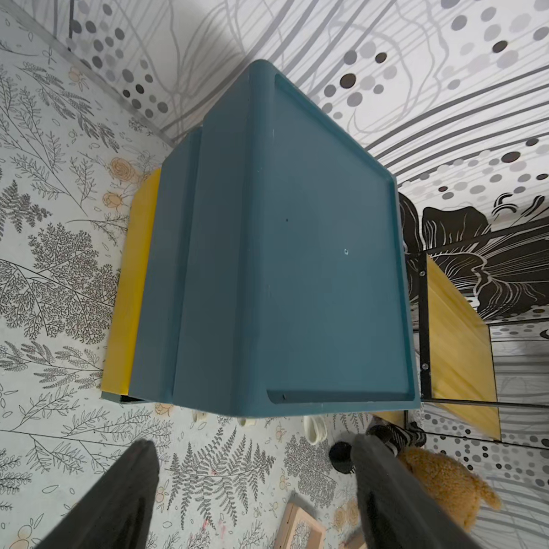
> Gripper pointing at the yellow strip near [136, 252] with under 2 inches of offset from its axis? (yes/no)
no
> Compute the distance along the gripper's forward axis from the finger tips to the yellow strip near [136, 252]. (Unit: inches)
approximately 8.4 inches
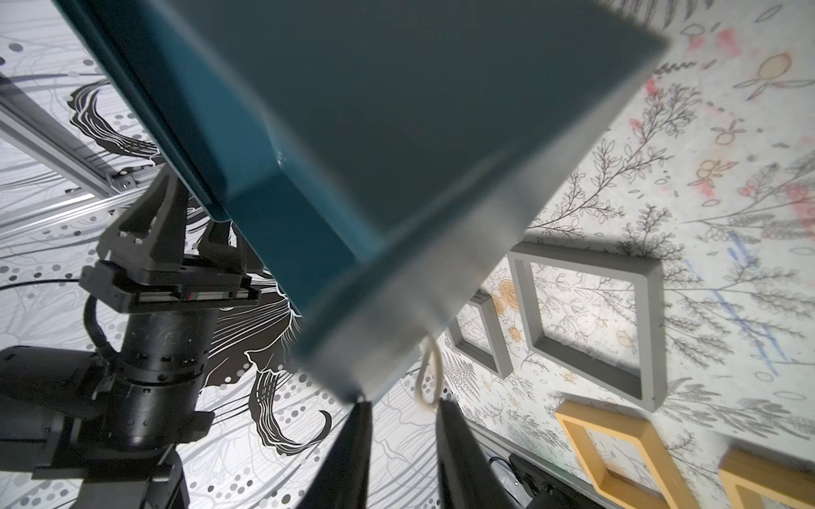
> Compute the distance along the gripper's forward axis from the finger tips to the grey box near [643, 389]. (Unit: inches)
approximately 3.3 inches
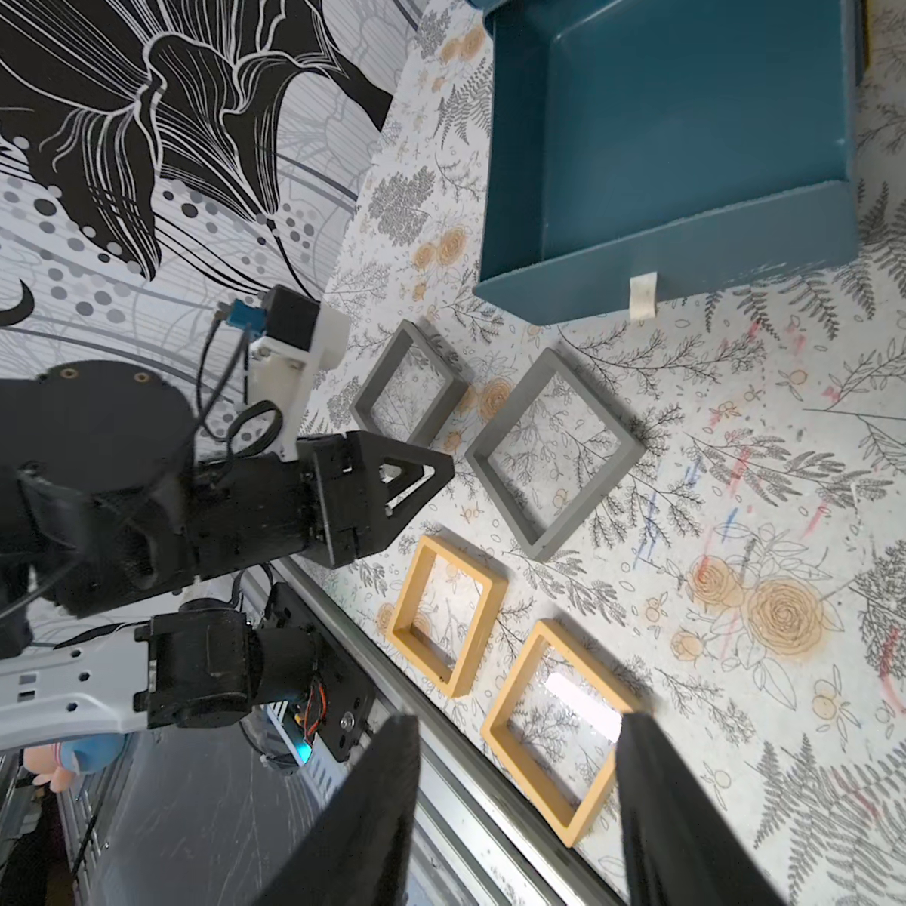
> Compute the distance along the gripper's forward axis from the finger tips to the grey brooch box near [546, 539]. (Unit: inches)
approximately 9.3 inches
